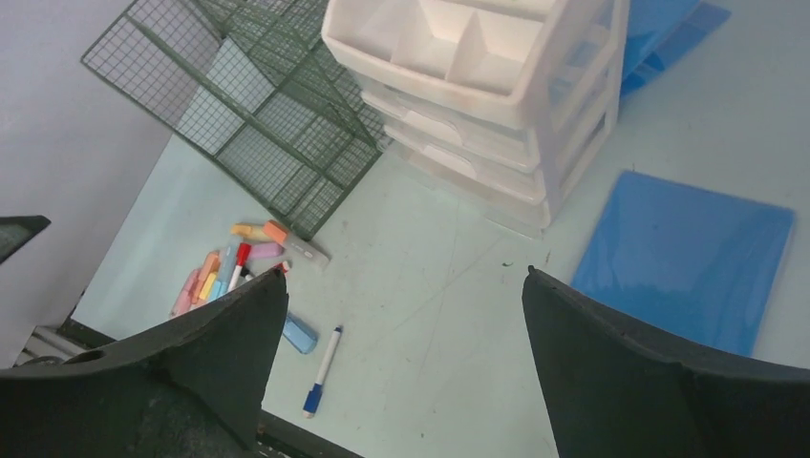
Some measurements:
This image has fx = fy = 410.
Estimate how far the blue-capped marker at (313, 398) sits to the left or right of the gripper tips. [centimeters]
Left: 11.3 centimeters
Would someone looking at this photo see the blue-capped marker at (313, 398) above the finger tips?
No
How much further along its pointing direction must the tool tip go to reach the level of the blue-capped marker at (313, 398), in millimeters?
72 millimeters
